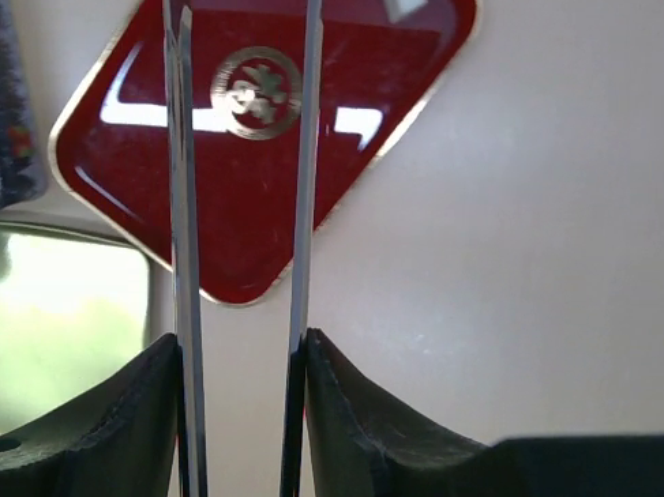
[request] Can you say whether the gripper must move left to come in line with the red tray @ column 382, row 66, which is not moving?
[reply] no
[request] Is advancing the gripper 33 cm enough to take its fingertips past the red tray @ column 382, row 66?
[reply] yes
